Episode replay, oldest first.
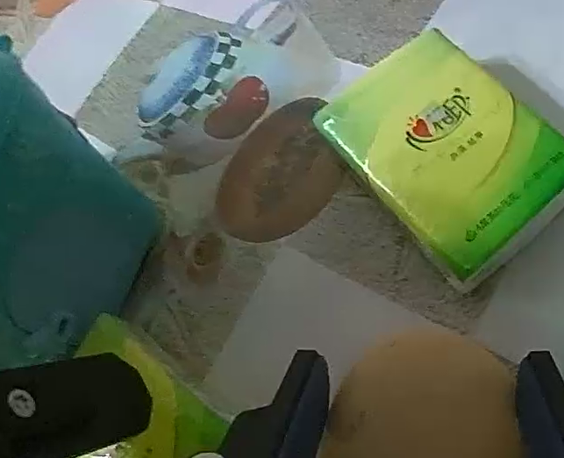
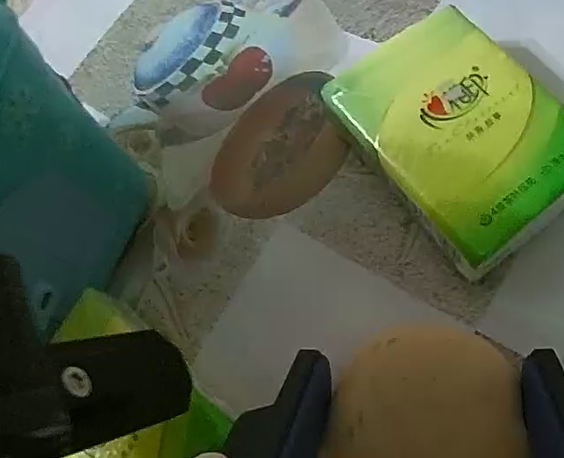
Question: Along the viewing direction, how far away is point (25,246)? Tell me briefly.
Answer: It's 124 millimetres away.

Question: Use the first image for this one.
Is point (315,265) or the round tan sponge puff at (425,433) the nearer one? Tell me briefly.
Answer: The round tan sponge puff at (425,433).

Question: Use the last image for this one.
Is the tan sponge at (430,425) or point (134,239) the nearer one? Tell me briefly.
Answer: It looks like the tan sponge at (430,425) is nearer.

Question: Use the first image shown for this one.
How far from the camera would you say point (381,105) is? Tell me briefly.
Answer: I'd estimate 140 millimetres.

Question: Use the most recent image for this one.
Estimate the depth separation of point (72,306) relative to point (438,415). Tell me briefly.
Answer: 43 millimetres behind.

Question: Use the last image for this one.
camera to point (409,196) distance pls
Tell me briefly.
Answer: Looks like 125 millimetres.

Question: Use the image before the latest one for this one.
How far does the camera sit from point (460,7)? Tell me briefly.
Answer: Approximately 173 millimetres.

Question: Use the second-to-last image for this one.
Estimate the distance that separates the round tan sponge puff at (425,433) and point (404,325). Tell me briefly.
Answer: Around 36 millimetres.

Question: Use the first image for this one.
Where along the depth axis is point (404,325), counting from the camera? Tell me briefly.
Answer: Depth: 140 millimetres.

